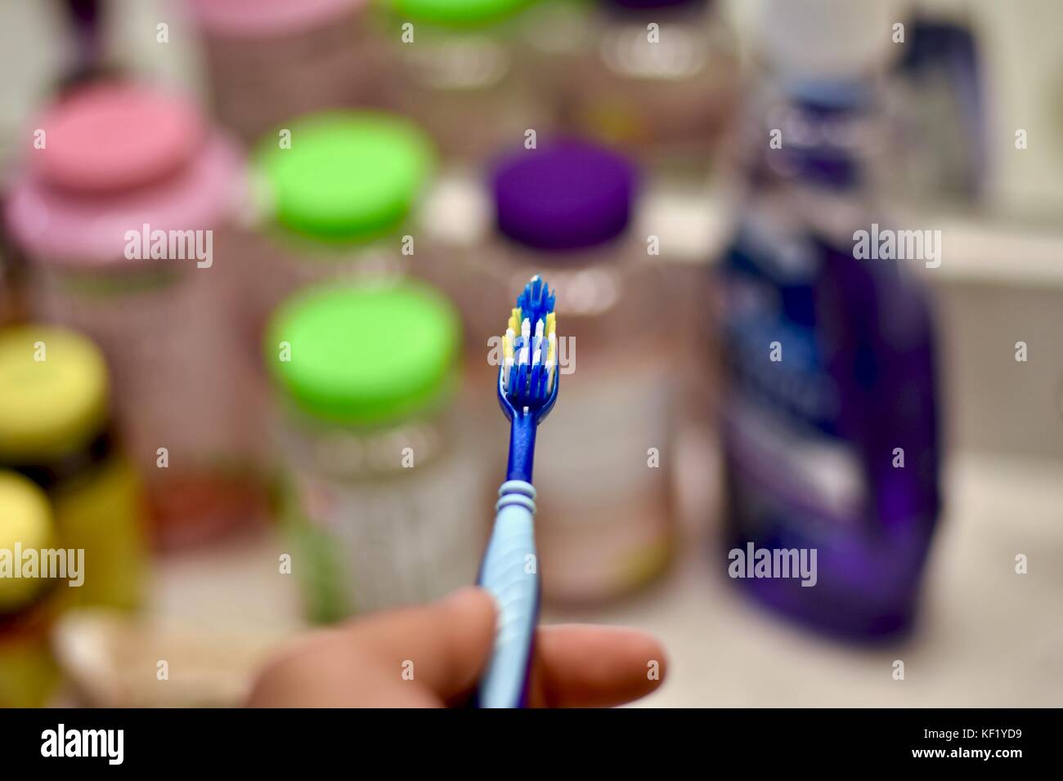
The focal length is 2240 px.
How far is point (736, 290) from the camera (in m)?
0.74
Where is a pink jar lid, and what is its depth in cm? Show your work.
Position in the image: (124, 211)
Edge pixels: (11, 235), (244, 182)
Span in pixels = sqrt((244 - 11)**2 + (235 - 182)**2) = 239 px
True span ~ 8.1 cm
Depth = focal length * true span / span in pixels = 2240 * 8.1 / 239 = 75.9 cm
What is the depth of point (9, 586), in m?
0.68
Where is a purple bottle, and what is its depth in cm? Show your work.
Position in the image: (827, 385)
Edge pixels: (810, 87), (840, 631)
Span in pixels = sqrt((840 - 810)**2 + (631 - 87)**2) = 545 px
True span ~ 17.5 cm
Depth = focal length * true span / span in pixels = 2240 * 17.5 / 545 = 71.9 cm
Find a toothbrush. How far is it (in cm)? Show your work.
Position in the image: (520, 495)
Edge pixels: (504, 706), (535, 275)
Span in pixels = sqrt((535 - 504)**2 + (706 - 275)**2) = 432 px
True span ~ 9.2 cm
Depth = focal length * true span / span in pixels = 2240 * 9.2 / 432 = 47.7 cm
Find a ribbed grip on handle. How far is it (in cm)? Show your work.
Position in the image: (510, 595)
Edge pixels: (506, 706), (517, 480)
Span in pixels = sqrt((517 - 506)**2 + (706 - 480)**2) = 226 px
True span ~ 4.8 cm
Depth = focal length * true span / span in pixels = 2240 * 4.8 / 226 = 47.6 cm
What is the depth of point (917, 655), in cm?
74.7
